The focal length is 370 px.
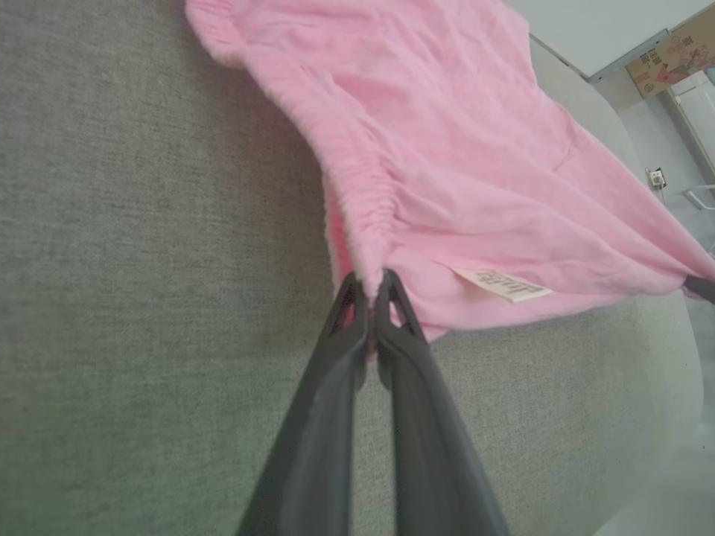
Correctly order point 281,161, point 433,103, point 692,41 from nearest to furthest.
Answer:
point 281,161 → point 433,103 → point 692,41

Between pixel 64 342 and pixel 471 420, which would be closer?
pixel 64 342

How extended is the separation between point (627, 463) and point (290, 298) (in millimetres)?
301

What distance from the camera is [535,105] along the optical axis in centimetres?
25.9

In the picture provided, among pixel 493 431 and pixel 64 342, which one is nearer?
pixel 64 342

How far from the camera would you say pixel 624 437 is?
276mm

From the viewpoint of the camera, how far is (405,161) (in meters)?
0.160

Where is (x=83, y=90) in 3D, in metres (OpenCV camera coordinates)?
(-0.088, -0.057, 0.111)

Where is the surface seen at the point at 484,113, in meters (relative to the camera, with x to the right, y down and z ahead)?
(0.082, -0.101, 0.229)

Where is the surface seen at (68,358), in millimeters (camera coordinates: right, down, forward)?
(-79, 25, 97)

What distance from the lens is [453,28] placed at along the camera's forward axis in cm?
23.2

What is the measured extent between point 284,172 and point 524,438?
0.634 ft

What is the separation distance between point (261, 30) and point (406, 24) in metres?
0.097

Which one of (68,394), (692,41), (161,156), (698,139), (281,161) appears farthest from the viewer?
(698,139)

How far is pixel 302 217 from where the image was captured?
147 mm

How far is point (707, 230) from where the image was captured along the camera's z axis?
2.323 metres

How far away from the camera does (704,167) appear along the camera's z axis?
9.220 feet

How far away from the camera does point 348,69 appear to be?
0.539ft

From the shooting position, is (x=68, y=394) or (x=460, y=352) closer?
(x=68, y=394)

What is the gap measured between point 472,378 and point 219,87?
0.587ft

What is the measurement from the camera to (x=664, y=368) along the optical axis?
34.6 centimetres

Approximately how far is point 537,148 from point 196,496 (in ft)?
0.901

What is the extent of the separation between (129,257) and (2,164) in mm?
41
